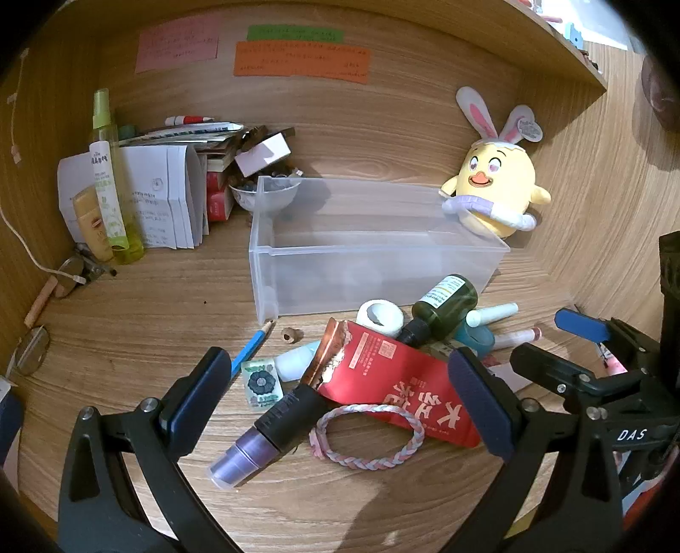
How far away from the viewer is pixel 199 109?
30.5 centimetres

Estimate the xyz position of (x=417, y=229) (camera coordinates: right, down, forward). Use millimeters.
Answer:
(121, -70, 391)

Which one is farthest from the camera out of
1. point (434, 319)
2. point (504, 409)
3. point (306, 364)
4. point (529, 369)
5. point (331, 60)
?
point (331, 60)

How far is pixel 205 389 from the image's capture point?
2.93 inches

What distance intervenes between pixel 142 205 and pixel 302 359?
0.870ft

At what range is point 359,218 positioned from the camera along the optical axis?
14.02 inches

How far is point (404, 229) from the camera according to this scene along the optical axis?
38.5 centimetres

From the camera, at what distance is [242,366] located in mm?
174

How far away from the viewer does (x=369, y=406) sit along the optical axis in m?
0.145

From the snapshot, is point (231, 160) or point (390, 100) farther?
point (390, 100)

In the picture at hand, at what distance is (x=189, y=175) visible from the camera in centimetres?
23.9

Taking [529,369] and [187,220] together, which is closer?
[529,369]

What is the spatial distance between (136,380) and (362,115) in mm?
457

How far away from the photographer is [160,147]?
20.4cm

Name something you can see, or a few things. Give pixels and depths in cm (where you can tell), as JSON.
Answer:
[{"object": "purple-tipped black cylinder", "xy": [272, 430], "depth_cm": 12.8}, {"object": "spray bottle", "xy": [109, 179]}]

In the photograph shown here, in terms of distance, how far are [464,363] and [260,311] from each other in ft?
0.550

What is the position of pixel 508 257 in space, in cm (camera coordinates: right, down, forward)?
(28.9, -3.0, 37.9)

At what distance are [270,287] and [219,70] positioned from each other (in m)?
0.353
